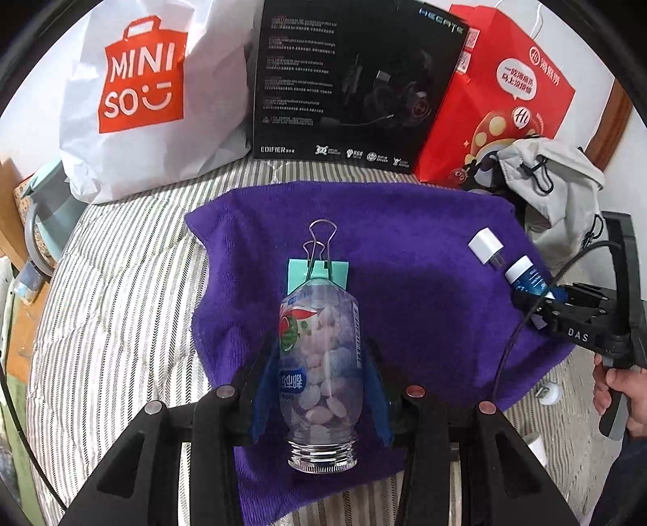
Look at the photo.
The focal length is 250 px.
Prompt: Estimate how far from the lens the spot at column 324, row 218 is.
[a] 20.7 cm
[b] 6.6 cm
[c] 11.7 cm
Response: a

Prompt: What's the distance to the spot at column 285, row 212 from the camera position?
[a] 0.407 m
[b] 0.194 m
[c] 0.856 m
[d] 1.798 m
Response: b

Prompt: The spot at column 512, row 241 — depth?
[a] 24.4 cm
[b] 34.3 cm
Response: a

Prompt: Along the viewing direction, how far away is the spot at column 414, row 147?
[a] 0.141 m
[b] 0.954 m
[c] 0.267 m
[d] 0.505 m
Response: c

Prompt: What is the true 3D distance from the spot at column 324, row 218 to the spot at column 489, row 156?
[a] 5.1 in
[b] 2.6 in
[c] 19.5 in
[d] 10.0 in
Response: d

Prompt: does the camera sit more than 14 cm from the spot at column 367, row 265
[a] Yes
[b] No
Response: a

